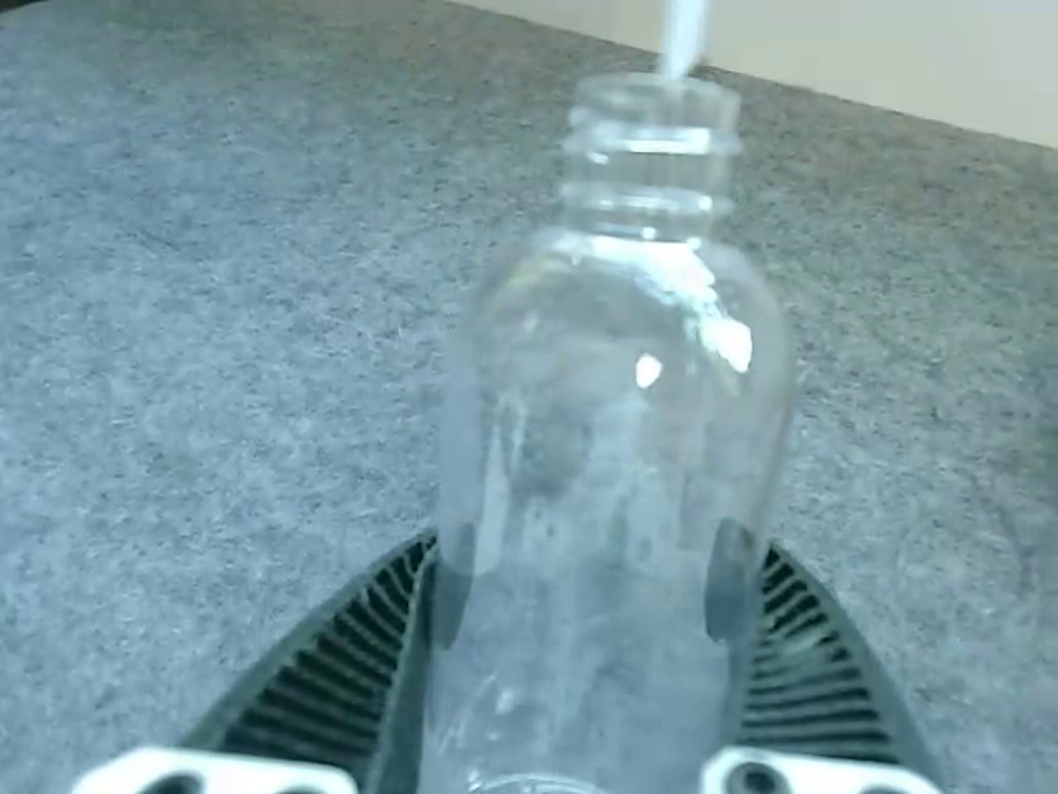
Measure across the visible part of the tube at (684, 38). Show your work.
Real span ≈ 2.6 cm
Edge pixels: (665, 36), (708, 42)
Span in the image = √((708 − 665)² + (42 − 36)²) = 43 px
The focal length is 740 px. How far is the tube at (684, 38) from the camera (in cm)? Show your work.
Depth = focal length × real span ÷ span in the image = 740 × 2.6 ÷ 43 = 44.7 cm
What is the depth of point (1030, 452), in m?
0.234
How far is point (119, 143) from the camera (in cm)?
38.5
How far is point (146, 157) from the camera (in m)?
0.373
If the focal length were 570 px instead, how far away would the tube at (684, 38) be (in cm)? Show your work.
Depth = focal length × real span ÷ span in the image = 570 × 2.6 ÷ 43 = 34.5 cm
